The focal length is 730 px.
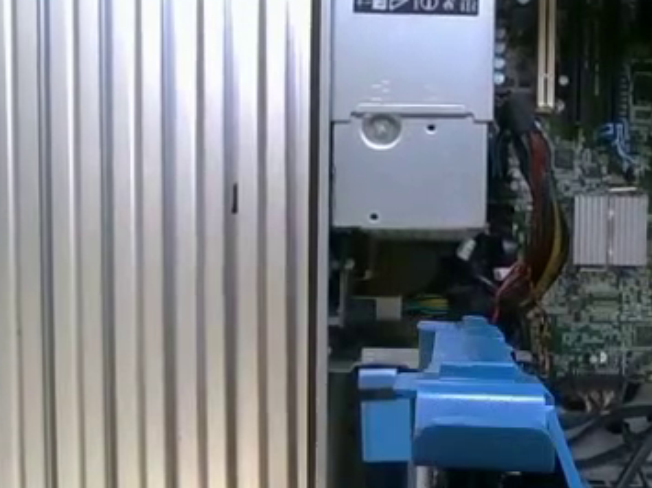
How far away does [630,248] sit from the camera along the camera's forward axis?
1.370 feet

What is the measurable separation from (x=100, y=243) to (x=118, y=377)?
84 millimetres

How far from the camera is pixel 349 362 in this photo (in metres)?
0.319

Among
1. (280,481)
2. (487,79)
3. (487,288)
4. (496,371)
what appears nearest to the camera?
(496,371)

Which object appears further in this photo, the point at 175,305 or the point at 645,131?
the point at 175,305

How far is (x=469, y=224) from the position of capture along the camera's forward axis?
290mm

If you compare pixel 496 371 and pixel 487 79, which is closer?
pixel 496 371

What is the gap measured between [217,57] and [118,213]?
115 millimetres

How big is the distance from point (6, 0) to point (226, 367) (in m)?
0.266

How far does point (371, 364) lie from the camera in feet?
1.000

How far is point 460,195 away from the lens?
291 mm

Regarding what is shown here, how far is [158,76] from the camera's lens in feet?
1.557

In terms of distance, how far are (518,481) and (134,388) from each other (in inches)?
15.42

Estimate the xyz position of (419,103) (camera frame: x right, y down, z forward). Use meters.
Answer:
(0.038, -0.056, 0.294)

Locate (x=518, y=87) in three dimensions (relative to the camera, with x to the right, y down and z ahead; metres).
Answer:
(0.115, -0.093, 0.431)

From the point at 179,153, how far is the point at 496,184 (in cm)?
19.7

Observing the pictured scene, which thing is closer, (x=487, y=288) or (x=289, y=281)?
(x=487, y=288)

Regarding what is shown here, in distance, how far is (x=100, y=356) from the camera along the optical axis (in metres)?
0.467

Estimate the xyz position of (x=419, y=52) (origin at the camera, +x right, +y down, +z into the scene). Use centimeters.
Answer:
(3.8, -7.6, 29.6)

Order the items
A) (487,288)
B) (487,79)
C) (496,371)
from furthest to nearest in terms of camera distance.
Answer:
(487,288) > (487,79) > (496,371)

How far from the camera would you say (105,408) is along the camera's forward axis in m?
0.466

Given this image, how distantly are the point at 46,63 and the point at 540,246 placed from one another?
327 millimetres

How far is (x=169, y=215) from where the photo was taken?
470mm
